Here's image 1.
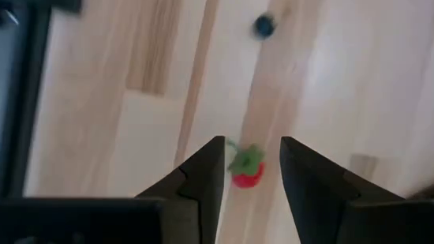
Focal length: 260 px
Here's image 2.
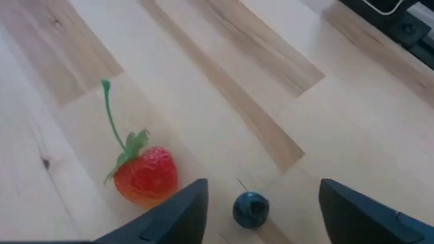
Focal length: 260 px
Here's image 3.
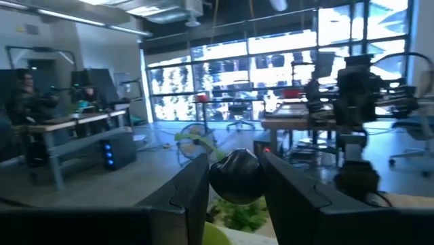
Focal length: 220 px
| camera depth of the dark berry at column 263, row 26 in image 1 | 18.2 cm |
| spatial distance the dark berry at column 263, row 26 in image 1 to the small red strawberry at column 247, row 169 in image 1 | 10.1 cm |
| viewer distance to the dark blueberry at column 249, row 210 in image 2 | 10.6 cm |
